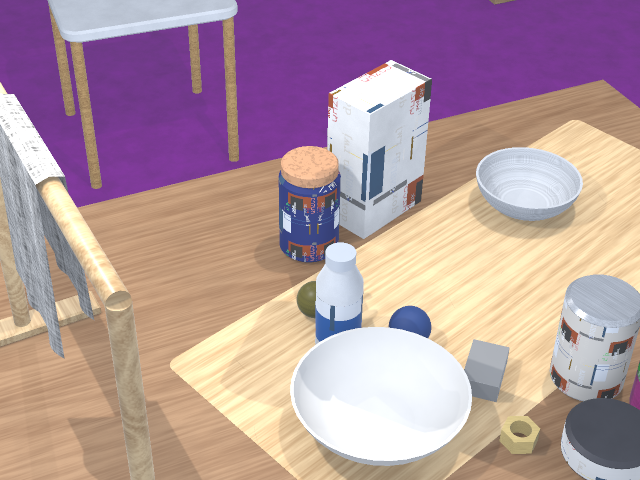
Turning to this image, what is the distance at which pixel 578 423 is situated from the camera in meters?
0.99

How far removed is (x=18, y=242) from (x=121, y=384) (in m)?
0.23

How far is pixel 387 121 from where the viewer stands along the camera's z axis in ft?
3.87

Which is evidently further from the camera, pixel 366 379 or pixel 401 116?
pixel 401 116

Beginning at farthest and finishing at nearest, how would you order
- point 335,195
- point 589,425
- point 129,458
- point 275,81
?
point 275,81, point 335,195, point 589,425, point 129,458

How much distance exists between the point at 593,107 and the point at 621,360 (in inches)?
22.16

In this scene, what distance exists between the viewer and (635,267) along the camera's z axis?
4.011 ft

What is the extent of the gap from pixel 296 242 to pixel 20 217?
0.43 m

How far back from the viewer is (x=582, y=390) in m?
1.05

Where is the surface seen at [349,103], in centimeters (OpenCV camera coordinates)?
(3.2, -14.8, 116.4)

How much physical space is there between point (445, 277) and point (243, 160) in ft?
5.88

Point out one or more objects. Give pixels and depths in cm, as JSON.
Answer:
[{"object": "bowl", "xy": [528, 183], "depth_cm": 133.6}, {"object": "bottle", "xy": [338, 293], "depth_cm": 104.7}]

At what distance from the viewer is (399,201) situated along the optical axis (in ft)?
4.19

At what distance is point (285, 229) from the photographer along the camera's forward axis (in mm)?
1200

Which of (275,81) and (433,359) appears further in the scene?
(275,81)

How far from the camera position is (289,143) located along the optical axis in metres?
3.01

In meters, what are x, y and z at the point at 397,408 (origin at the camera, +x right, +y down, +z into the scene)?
(0.076, 0.164, 1.045)

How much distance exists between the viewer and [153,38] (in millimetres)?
3475
